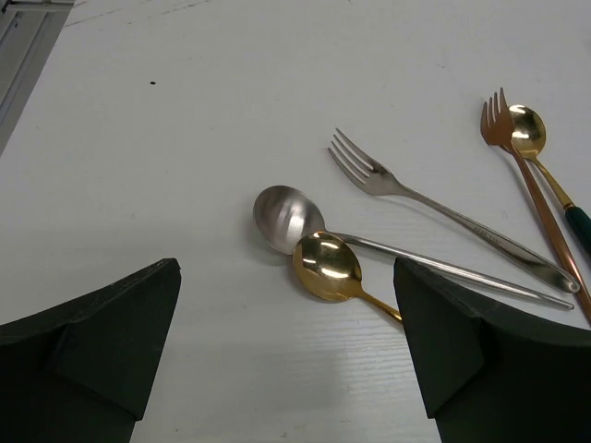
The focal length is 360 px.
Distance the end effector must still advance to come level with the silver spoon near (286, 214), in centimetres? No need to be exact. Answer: 7 centimetres.
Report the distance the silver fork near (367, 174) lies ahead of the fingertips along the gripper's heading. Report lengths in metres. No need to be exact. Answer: 0.12 metres in the pointing direction.
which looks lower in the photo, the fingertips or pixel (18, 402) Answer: Pixel (18, 402) is lower in the photo.
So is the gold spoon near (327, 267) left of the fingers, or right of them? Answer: My answer: right.
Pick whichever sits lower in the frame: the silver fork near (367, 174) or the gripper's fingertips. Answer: The gripper's fingertips are lower in the frame.
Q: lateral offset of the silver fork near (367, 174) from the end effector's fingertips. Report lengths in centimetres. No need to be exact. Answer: Probably 6 centimetres right.
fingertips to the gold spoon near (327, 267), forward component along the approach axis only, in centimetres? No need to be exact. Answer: 3 centimetres or so.
